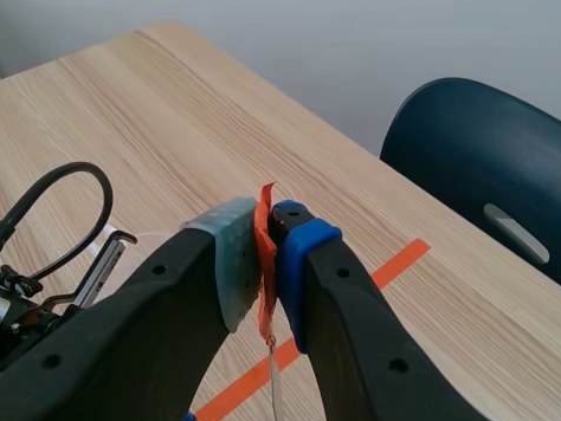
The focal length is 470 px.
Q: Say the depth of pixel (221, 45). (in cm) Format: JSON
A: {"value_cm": 113.3}
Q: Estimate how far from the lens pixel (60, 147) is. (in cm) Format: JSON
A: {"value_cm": 66.1}
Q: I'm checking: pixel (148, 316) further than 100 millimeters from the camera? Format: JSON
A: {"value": false}
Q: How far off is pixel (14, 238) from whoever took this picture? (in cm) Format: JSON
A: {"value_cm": 55.7}
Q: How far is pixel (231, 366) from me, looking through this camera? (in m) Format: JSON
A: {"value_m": 0.440}
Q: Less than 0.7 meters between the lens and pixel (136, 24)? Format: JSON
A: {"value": false}
